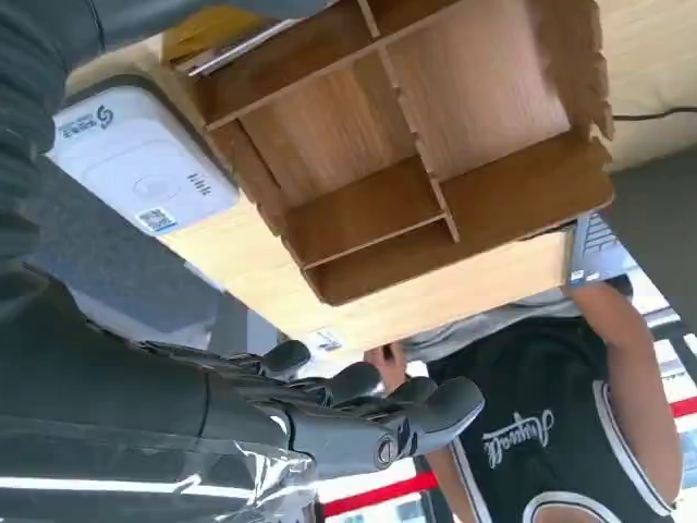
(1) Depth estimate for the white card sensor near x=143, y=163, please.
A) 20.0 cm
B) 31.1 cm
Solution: B
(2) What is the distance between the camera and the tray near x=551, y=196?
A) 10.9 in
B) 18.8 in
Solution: A
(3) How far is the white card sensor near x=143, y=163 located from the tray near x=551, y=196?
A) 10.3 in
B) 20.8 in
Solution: A
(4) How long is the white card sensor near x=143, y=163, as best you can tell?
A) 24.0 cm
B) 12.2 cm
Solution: B
